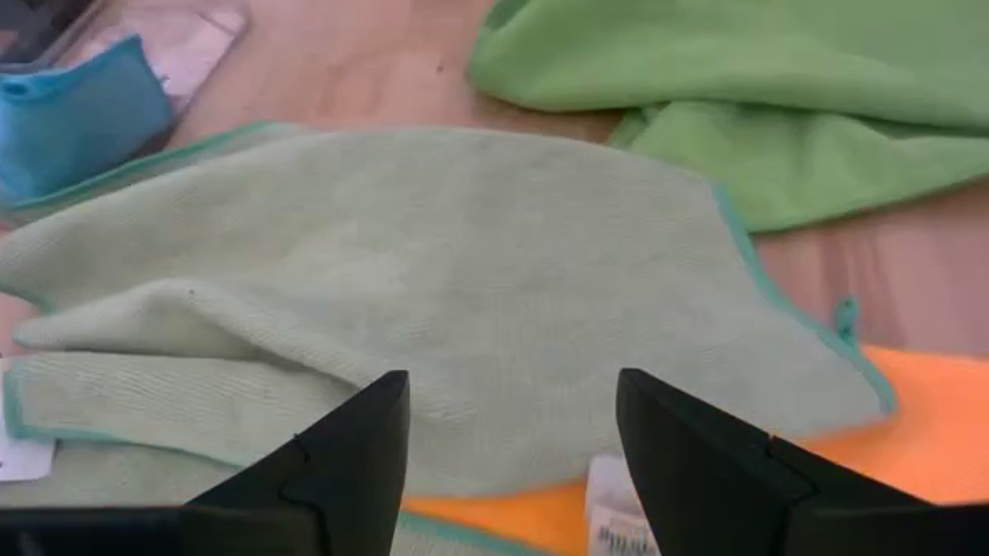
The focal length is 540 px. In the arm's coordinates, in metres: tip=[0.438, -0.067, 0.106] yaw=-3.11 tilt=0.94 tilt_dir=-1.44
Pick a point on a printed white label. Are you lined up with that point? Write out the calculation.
Printed white label: at (616, 530)
Going straight down, the gripper lands at: (533, 507)
Gap right in the picture ≈ 0.027 m
Gap up in the picture ≈ -0.011 m
Picture right, in the arm's axes = (cos(yaw), sin(yaw)) = (cos(-3.11), sin(-3.11)) = (-1.000, -0.032)
Picture up, in the arm's axes = (-sin(yaw), cos(yaw)) = (0.032, -1.000)
Move = gap right · picture right + gap up · picture up = 0.027 · (-1.000, -0.032) + (-0.011) · (0.032, -1.000) = (-0.027, 0.010) m
Goal = tip + move = (0.438, -0.067) + (-0.027, 0.010) = (0.411, -0.057) m
Distance to move = √((-0.027)² + 0.010²) = 0.029 m
Lined up (within 0.02 m)? 0.029 ≥ 0.02, so no
